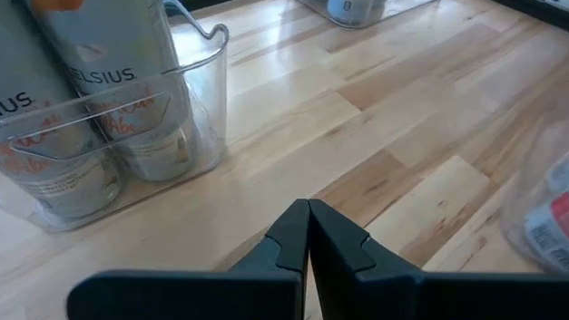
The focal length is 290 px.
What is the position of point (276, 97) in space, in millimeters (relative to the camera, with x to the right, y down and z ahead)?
(-8, -64, 304)

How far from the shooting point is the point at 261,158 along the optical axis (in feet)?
0.834

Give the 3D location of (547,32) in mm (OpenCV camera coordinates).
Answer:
(378, -184, 419)

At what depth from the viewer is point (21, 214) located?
21.2 centimetres

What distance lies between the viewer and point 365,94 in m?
0.313

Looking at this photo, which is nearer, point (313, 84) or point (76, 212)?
point (76, 212)

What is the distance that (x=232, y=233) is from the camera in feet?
0.693

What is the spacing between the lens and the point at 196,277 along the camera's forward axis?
1.37 inches

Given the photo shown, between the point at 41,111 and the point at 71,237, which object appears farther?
the point at 71,237

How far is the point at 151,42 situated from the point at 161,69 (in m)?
0.017

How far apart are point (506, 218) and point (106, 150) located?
299 millimetres

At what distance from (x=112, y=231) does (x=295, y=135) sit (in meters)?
0.165

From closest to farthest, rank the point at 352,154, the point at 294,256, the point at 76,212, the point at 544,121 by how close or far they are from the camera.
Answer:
the point at 294,256 → the point at 76,212 → the point at 352,154 → the point at 544,121

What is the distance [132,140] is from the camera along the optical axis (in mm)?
190

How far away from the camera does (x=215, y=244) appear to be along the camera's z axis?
20.5 centimetres

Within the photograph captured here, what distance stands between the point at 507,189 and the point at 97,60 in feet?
1.015

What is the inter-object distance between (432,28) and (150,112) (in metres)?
0.400

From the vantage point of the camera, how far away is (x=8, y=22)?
0.412 feet

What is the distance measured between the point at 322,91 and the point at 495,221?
0.194m

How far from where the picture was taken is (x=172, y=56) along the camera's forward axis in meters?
0.176

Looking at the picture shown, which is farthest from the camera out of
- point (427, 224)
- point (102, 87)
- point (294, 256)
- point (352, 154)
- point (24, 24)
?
point (352, 154)

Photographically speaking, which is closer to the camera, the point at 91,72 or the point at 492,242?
the point at 91,72

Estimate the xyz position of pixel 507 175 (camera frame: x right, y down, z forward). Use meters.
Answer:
(0.196, 0.014, 0.256)
